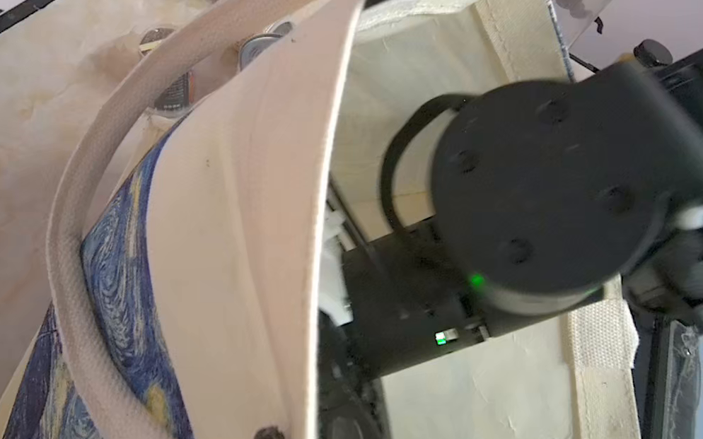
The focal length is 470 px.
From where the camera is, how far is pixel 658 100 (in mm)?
147

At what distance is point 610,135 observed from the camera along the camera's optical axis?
5.72 inches

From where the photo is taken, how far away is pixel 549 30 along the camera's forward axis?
222 millimetres

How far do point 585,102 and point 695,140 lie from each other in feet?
0.094

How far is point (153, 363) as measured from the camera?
140 mm

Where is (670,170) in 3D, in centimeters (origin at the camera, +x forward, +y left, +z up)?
(13.9, -8.5, 1.3)

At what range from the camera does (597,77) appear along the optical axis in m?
0.151

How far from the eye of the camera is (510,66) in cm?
22.6

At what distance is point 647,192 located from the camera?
0.455 ft

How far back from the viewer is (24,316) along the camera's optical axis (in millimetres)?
347

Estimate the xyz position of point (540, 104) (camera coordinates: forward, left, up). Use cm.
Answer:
(15.1, -5.6, 3.3)

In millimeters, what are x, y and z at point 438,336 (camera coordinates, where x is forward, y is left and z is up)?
(201, -34, -44)

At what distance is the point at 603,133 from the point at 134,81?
15.9 centimetres

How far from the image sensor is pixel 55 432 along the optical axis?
185 millimetres
